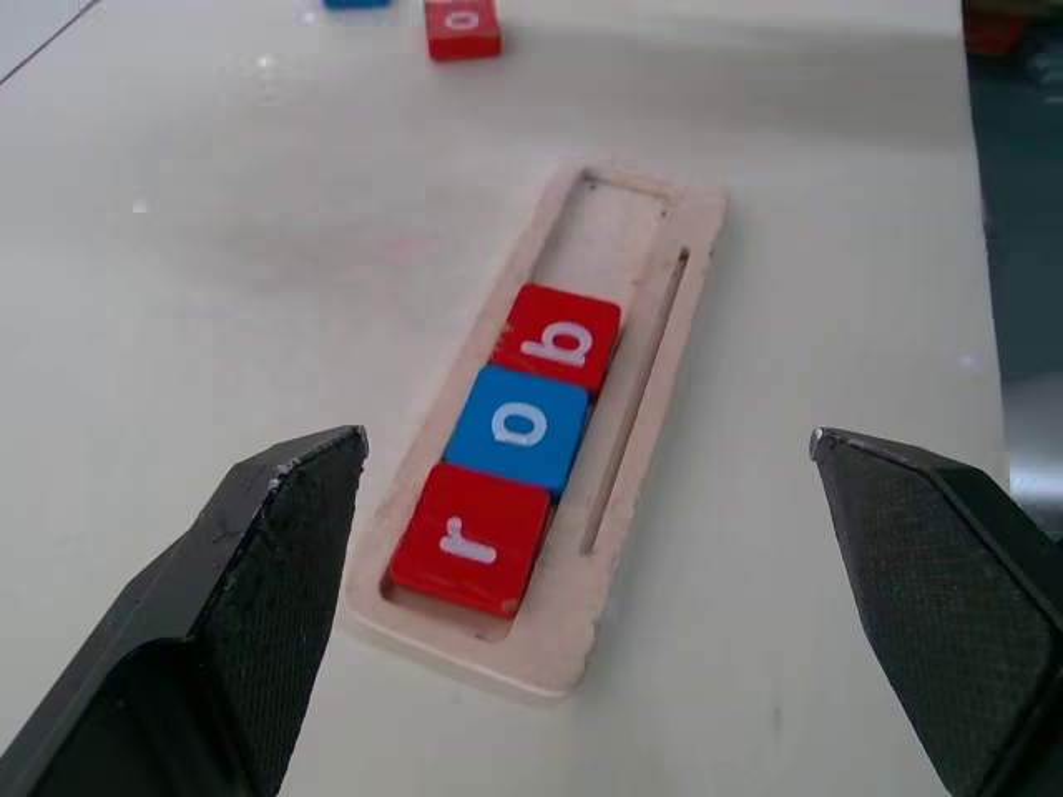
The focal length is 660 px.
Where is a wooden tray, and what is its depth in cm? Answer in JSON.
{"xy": [615, 236], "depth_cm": 21.5}
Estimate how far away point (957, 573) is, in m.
0.069
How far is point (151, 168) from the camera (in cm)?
23.5
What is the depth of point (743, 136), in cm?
24.3
